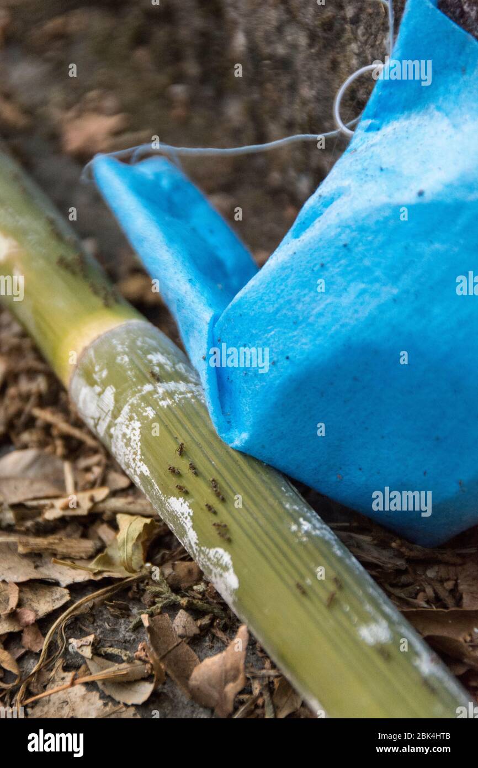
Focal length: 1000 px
**Question:** Check: the spot at (459, 624) nearer than 20 cm to camera?
**Answer:** No

**Question:** Could you work out the distance between the spot at (463, 179) and the dried brown leaf at pixel (76, 703), in centimeters? Tell me briefly.
**Answer:** Approximately 16.8 cm.

**Question:** How far away does the spot at (268, 439) sit from the point where this was shot, in centimeters? Tell me briefly.
**Answer:** Roughly 27.3 cm from the viewpoint.

